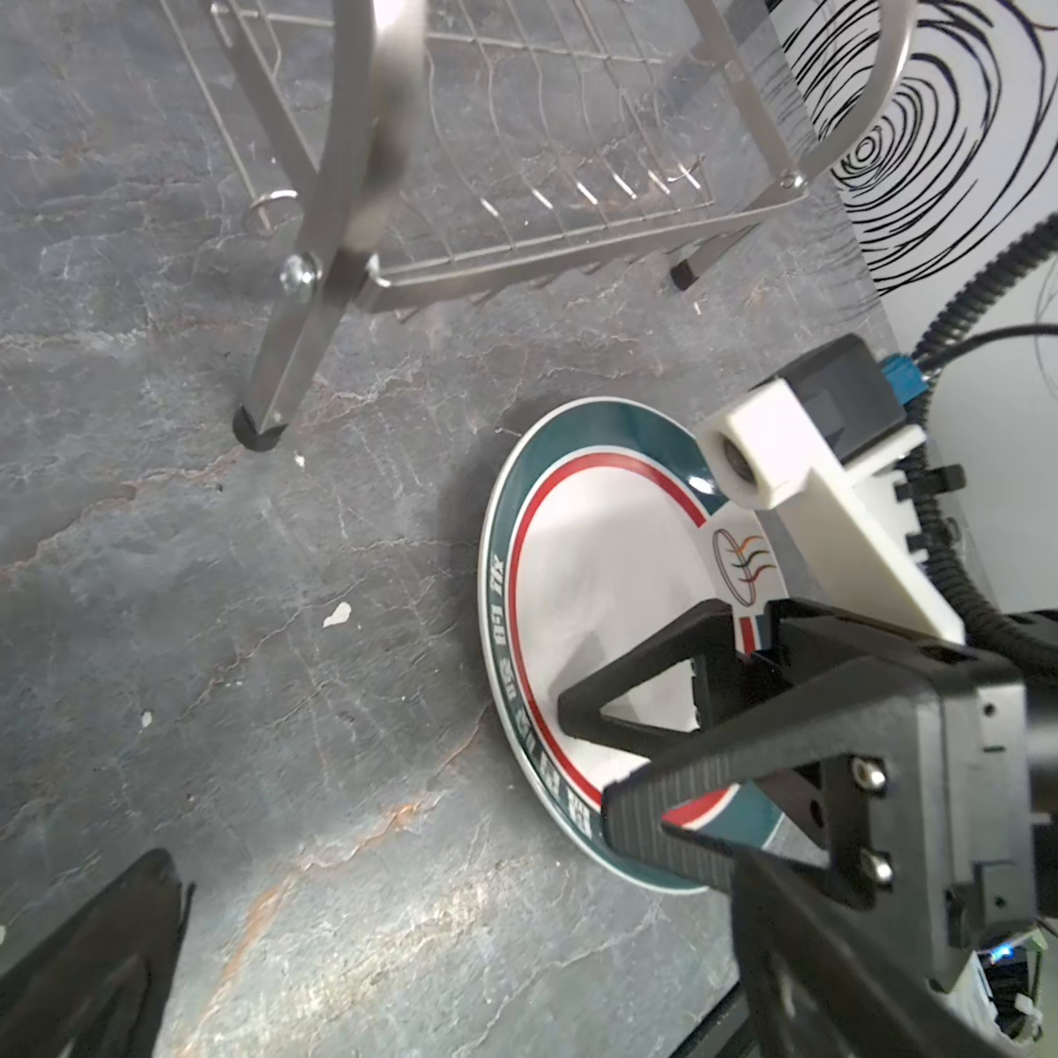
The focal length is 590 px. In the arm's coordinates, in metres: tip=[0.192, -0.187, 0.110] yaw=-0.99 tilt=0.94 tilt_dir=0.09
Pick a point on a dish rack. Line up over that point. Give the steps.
Dish rack: pixel (532, 137)
Going straight down, the gripper lands at: (265, 823)
Offset right in the image ≈ 0.119 m
Offset up in the image ≈ 0.332 m
Image right, in the arm's axes = (cos(yaw), sin(yaw)) = (cos(-0.99), sin(-0.99)) = (0.549, -0.836)
Image up, in the arm's axes = (-sin(yaw), cos(yaw)) = (0.836, 0.549)
Move = offset right × image right + offset up × image up = 0.119 × (0.549, -0.836) + 0.332 × (0.836, 0.549) = (0.343, 0.083) m
New position = tip + move = (0.192, -0.187) + (0.343, 0.083) = (0.535, -0.104) m
Distance to move = √(0.343² + 0.083²) = 0.353 m
Already lined up (within 0.02 m)? 0.353 ≥ 0.02, so no
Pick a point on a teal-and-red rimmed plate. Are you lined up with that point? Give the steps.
Teal-and-red rimmed plate: pixel (614, 534)
Going straight down, the gripper lands at: (265, 823)
Offset right in the image ≈ 0.157 m
Offset up in the image ≈ 0.112 m
Image right, in the arm's axes = (cos(yaw), sin(yaw)) = (cos(-0.99), sin(-0.99)) = (0.549, -0.836)
Image up, in the arm's axes = (-sin(yaw), cos(yaw)) = (0.836, 0.549)
Move = offset right × image right + offset up × image up = 0.157 × (0.549, -0.836) + 0.112 × (0.836, 0.549) = (0.180, -0.070) m
New position = tip + move = (0.192, -0.187) + (0.180, -0.070) = (0.372, -0.257) m
Distance to move = √(0.180² + (-0.070)²) = 0.193 m
Lined up (within 0.02 m)? 0.193 ≥ 0.02, so no
